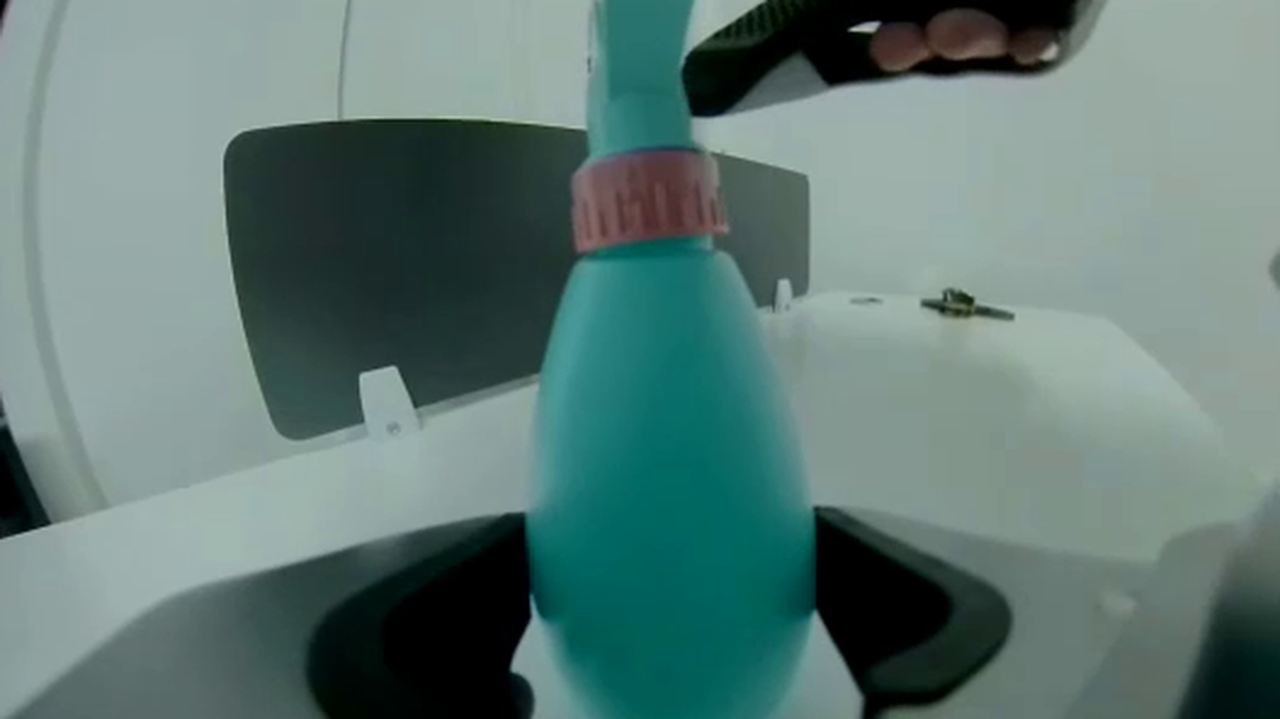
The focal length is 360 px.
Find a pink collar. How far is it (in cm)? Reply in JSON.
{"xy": [647, 200], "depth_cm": 7.0}
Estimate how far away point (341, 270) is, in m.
0.217
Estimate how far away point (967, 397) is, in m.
0.259
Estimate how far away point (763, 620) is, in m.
0.068
